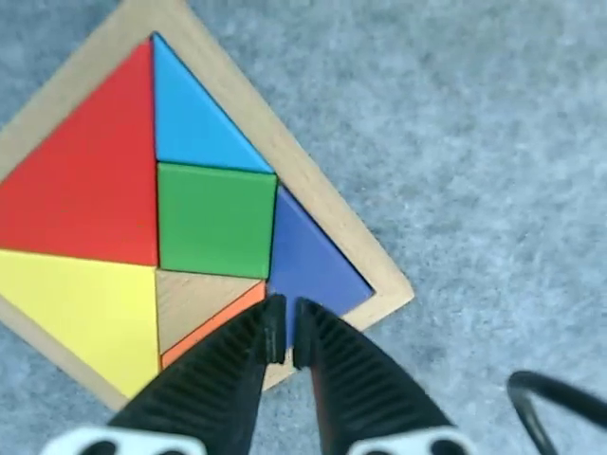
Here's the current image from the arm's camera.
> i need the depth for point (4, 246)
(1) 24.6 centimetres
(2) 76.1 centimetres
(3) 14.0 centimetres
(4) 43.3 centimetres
3
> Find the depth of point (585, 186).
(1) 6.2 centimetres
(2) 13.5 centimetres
2
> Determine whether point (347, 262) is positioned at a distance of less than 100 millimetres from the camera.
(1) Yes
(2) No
2
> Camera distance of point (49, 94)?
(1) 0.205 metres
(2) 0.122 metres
2
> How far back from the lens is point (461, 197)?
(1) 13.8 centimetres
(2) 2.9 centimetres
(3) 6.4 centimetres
1
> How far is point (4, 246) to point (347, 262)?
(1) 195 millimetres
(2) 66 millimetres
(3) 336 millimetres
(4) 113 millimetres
4
